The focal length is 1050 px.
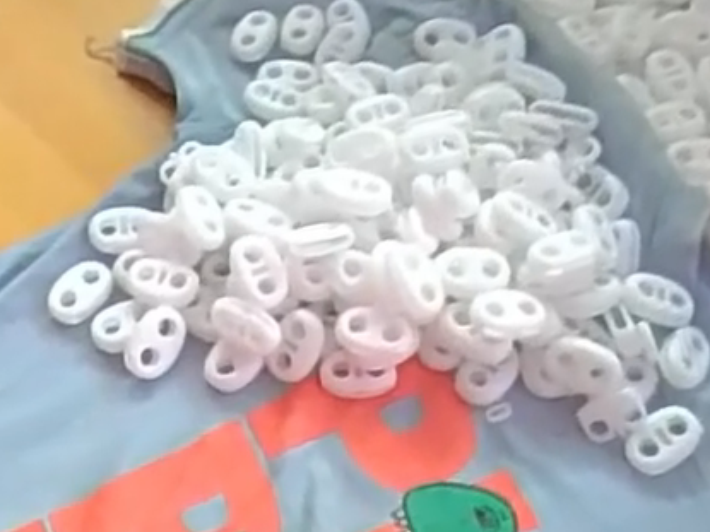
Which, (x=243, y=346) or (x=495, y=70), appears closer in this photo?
(x=243, y=346)

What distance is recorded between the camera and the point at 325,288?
315 millimetres

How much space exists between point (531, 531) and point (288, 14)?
0.203 m

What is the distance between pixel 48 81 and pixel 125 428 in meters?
0.151

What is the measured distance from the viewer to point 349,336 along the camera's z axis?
307 mm

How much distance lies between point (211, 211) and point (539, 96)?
4.47 inches

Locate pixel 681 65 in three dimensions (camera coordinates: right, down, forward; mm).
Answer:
(112, -69, 365)

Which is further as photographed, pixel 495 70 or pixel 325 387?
pixel 495 70

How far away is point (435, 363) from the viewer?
12.59 inches

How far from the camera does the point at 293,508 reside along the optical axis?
0.977ft

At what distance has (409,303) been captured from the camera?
0.305 m

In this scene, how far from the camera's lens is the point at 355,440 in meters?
0.308

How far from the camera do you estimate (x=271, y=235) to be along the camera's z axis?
320 mm

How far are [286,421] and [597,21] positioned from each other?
18.4 cm

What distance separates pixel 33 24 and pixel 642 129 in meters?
0.224

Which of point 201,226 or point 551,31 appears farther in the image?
point 551,31

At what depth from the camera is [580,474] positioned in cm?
30.9

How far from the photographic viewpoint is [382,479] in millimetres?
303

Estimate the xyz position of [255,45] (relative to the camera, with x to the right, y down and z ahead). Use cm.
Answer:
(-3.6, -8.1, 38.2)

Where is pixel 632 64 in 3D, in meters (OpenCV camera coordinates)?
(0.095, -0.070, 0.367)

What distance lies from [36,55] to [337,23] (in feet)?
0.373
